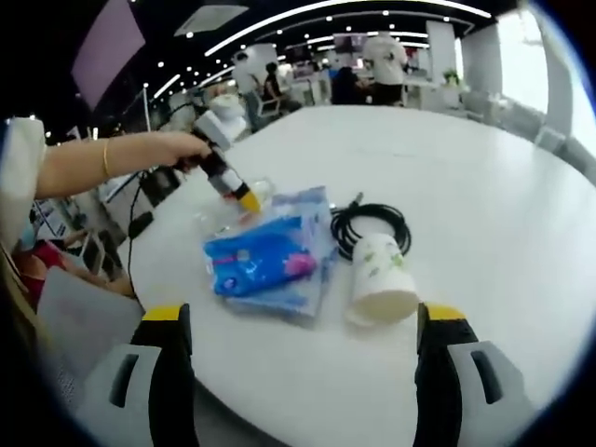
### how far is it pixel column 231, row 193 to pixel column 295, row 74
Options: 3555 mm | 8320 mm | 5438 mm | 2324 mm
3555 mm

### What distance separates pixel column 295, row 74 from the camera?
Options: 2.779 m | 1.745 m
2.779 m

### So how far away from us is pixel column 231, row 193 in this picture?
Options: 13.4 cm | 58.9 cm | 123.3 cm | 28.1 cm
28.1 cm

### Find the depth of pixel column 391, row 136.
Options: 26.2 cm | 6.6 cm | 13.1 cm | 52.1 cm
52.1 cm

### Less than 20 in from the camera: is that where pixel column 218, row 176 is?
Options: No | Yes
Yes

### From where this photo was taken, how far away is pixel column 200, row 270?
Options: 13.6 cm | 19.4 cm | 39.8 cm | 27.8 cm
27.8 cm

